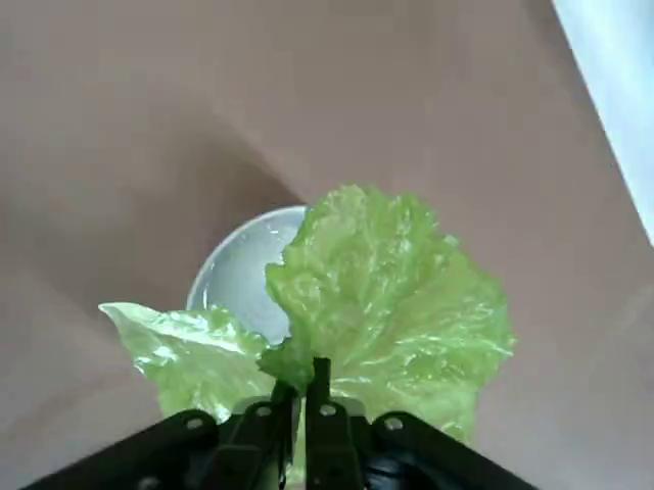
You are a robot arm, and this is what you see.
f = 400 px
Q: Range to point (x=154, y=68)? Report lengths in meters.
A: 0.192 meters
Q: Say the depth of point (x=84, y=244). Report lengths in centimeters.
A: 19.2 centimeters
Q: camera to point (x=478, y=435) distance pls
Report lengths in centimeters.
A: 36.2 centimeters
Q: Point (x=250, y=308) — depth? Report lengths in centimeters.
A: 23.8 centimeters
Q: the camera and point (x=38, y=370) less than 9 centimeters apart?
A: no
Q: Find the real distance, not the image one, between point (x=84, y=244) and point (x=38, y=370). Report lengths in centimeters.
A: 6.6 centimeters
